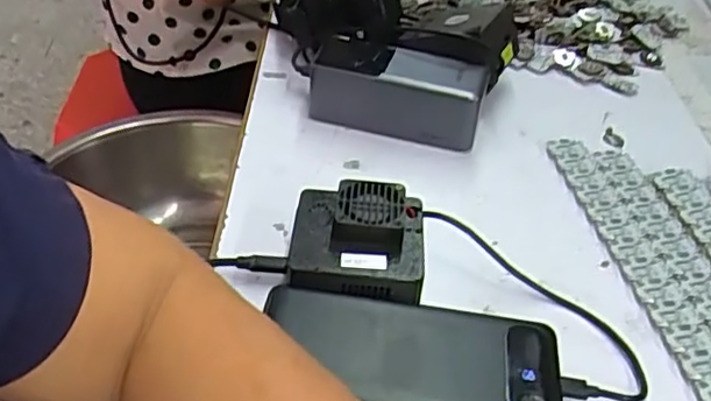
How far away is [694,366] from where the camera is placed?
1.303 feet

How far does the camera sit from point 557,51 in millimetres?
676

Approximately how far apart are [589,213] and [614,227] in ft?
0.07

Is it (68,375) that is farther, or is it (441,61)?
(441,61)

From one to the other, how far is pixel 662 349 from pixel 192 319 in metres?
0.28

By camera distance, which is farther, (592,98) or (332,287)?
(592,98)

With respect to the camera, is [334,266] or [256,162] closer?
[334,266]

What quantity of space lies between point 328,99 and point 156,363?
1.054ft

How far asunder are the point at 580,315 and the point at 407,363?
12.7 cm

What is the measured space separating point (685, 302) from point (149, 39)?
68.3 centimetres

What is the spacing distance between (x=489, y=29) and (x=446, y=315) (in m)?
0.27

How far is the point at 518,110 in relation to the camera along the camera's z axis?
1.968 feet

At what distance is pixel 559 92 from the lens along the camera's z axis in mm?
632

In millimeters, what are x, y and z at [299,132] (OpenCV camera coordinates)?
(-44, -54, 556)

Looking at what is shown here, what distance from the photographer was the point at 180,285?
0.27 metres

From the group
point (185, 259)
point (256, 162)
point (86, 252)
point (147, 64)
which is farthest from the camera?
point (147, 64)

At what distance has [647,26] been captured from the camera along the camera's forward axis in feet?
2.43

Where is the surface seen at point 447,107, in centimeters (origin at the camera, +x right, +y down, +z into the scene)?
(6.9, -6.9, 52.9)

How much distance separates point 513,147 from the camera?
1.852ft

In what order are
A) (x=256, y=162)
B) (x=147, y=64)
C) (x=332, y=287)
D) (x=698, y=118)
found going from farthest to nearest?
(x=147, y=64) → (x=698, y=118) → (x=256, y=162) → (x=332, y=287)

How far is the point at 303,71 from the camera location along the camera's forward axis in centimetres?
58.8

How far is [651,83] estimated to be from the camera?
66.5 centimetres

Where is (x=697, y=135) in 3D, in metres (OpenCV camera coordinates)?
(0.285, -0.054, 0.589)
